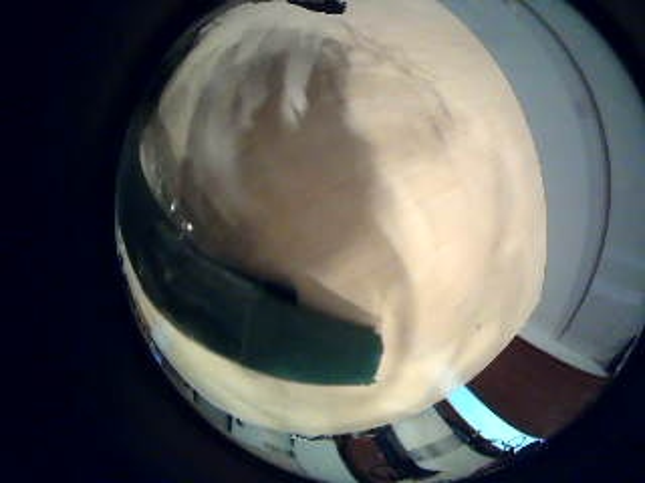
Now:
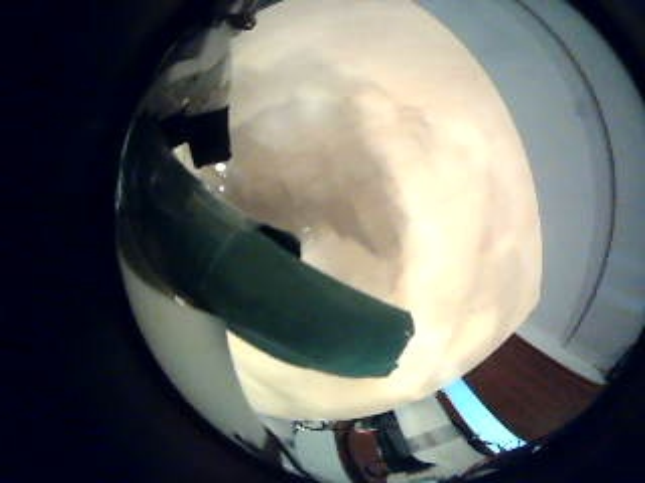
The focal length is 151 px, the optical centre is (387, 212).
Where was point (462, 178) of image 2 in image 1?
[475, 148]
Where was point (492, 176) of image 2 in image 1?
[507, 152]
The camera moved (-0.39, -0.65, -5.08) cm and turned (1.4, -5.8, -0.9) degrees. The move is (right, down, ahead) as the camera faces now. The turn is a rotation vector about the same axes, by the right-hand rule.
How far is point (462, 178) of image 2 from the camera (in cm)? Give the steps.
In image 1: (475, 148)
Lens distortion: too large to triangulate
Estimated depth ~ 13.1 cm
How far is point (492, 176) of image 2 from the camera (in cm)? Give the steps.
In image 1: (507, 152)
Lens distortion: too large to triangulate
Estimated depth ~ 14.0 cm
